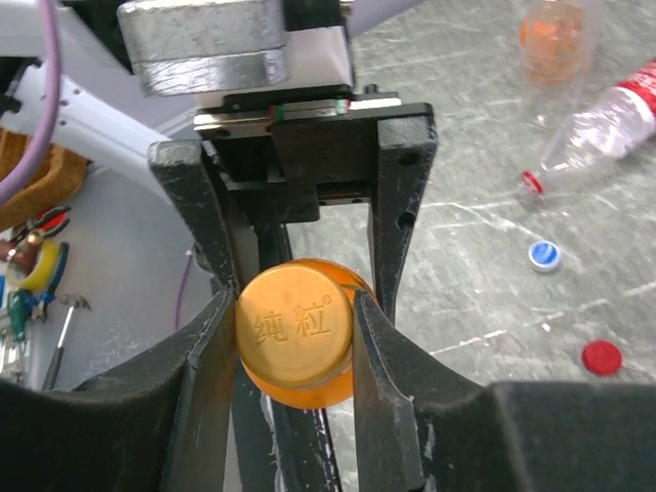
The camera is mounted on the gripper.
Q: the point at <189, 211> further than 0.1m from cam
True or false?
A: true
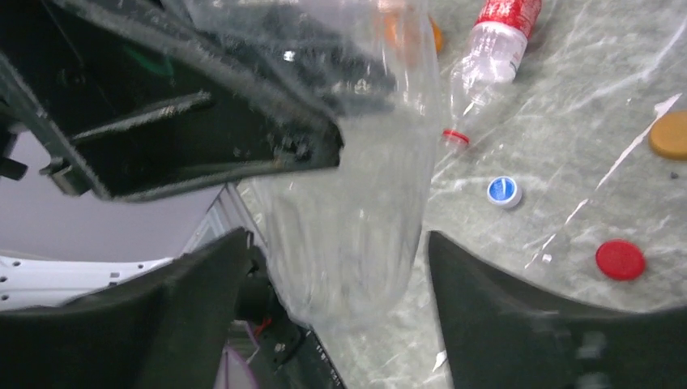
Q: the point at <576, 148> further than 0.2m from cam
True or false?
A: true
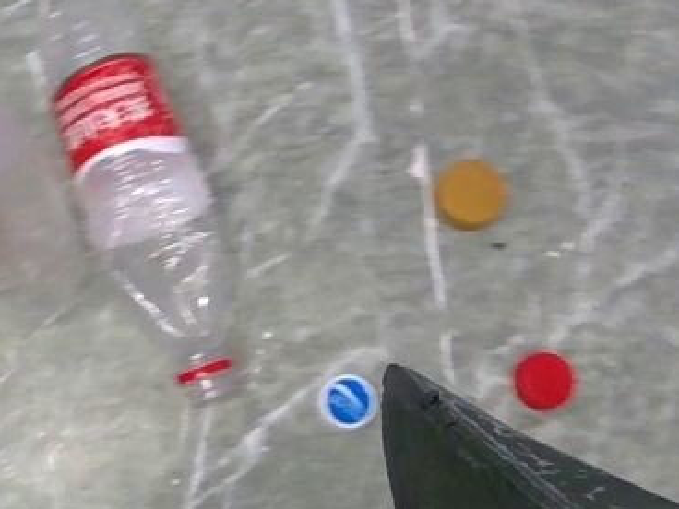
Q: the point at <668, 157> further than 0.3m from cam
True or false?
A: true
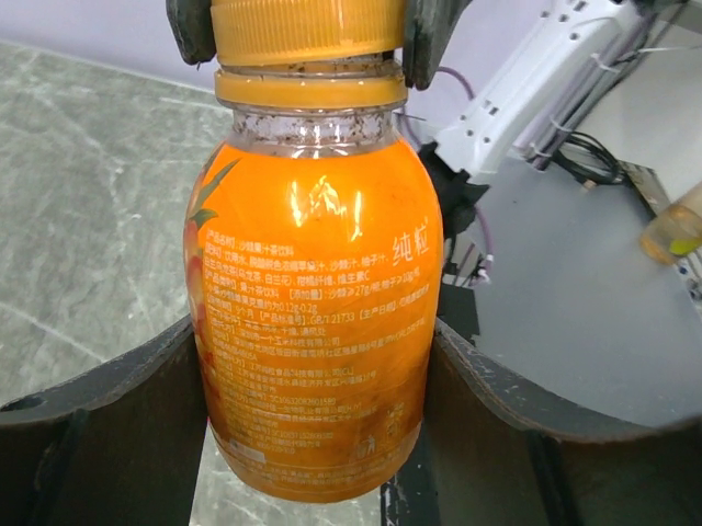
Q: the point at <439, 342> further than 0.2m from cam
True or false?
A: false
